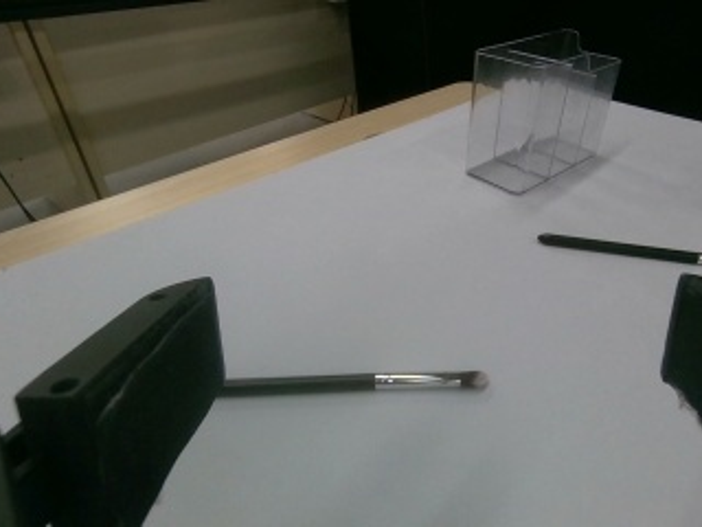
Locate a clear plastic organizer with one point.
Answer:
(542,108)

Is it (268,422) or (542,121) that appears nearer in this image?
(268,422)

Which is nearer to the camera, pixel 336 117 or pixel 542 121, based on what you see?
pixel 542 121

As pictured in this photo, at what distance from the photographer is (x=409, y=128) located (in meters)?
0.493

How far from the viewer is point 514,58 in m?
0.362

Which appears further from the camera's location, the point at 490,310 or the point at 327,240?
the point at 327,240

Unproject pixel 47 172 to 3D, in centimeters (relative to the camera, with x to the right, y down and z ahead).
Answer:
(-78.8, -23.8, 131.4)

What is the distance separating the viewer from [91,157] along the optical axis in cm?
137.3

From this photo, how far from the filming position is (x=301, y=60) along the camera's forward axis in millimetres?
1646

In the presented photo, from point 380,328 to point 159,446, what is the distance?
0.635 ft

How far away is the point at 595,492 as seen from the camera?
0.588 feet

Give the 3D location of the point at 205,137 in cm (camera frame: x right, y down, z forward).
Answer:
(-45.8, -40.0, 155.6)

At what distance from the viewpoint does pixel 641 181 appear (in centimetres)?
37.9

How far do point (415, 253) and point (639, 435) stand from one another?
0.546ft

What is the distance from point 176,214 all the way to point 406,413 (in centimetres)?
24.5

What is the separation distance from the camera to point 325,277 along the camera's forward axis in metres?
0.299

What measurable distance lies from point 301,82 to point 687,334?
174.6 cm

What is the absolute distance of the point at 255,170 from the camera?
0.475 m
